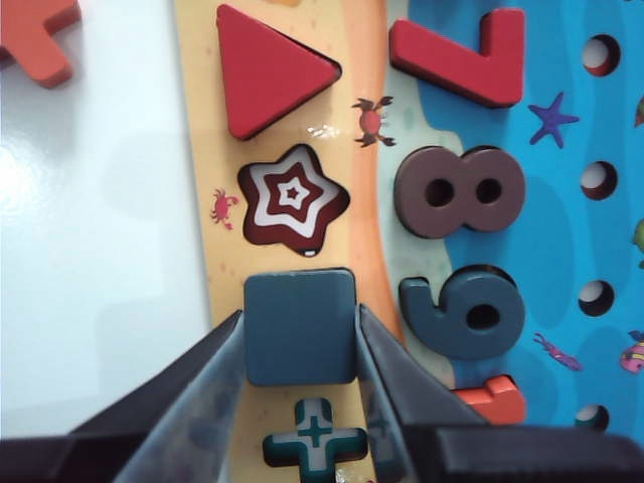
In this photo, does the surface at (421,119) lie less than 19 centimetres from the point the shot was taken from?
yes
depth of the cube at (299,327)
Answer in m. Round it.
0.13 metres or so.
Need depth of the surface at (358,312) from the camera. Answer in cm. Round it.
About 12 centimetres.
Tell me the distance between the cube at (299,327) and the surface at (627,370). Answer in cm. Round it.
It's about 12 centimetres.
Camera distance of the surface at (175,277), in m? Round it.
Maybe 0.14 metres.
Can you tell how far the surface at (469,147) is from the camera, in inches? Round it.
It's 5 inches away.
